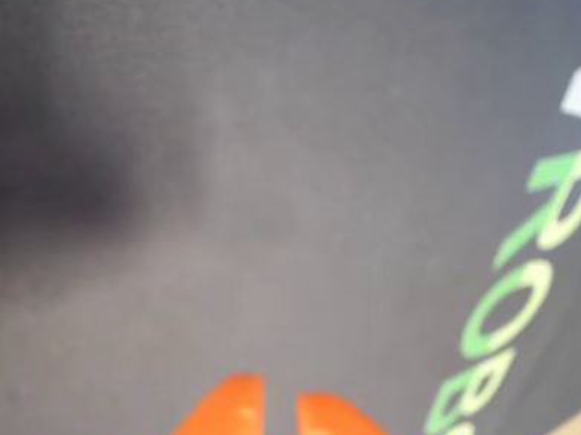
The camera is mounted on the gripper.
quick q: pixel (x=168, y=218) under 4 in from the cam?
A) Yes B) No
B
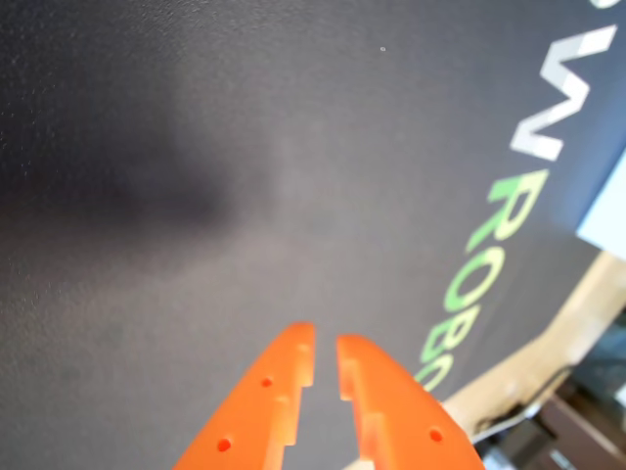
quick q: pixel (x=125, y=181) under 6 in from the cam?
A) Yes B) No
A
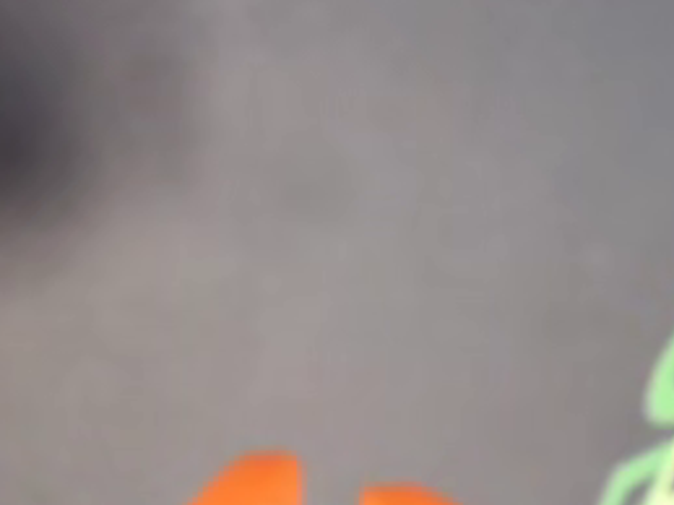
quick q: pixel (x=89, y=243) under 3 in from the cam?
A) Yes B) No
B
